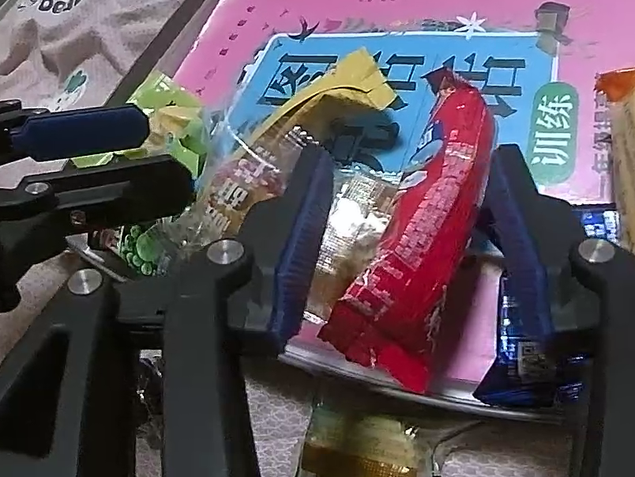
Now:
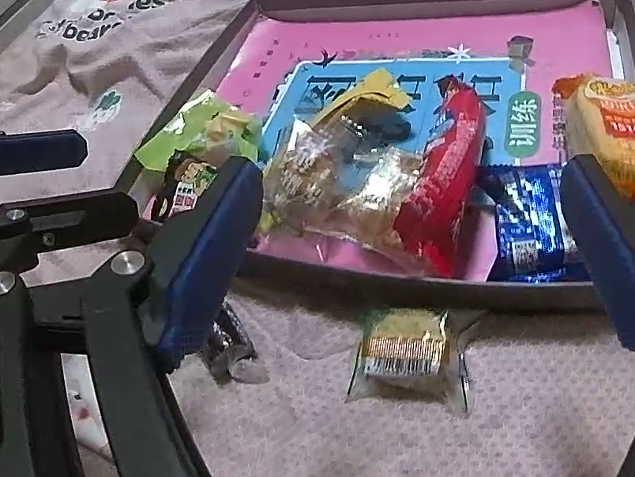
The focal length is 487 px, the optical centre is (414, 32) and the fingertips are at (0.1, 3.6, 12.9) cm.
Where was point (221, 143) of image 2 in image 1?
[161, 147]
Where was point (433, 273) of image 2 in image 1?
[395, 383]
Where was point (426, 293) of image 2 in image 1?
[387, 400]
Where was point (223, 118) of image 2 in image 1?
[163, 114]
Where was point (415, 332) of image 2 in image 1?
[370, 451]
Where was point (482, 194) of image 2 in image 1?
[486, 242]
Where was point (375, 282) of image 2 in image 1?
[324, 372]
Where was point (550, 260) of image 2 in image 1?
[575, 373]
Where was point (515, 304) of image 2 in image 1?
[515, 419]
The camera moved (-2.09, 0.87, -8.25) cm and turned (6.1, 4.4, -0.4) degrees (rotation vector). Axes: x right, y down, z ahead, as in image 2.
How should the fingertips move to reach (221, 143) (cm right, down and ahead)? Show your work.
Match in image 1: (161, 147)
Lens distortion: too large to triangulate
Depth by eye ≈ 27.1 cm
Right of the camera ≈ -11.6 cm
Down from the camera ≈ 6.6 cm
From the fingertips = (right, down, depth) - fingertips = (-11.6, 6.6, 27.1) - (0.1, 3.6, 12.9) = (-11.7, 3.0, 14.2) cm
Would closing now pinch that exact spot? no
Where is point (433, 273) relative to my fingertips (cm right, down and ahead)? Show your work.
Match in image 1: (395, 383)
Lens distortion: too large to triangulate
Depth by eye ≈ 19.5 cm
Right of the camera ≈ 0.8 cm
Down from the camera ≈ 10.5 cm
From the fingertips = (right, down, depth) - fingertips = (0.8, 10.5, 19.5) - (0.1, 3.6, 12.9) = (0.7, 6.9, 6.6) cm
Would closing now pinch that exact spot? no
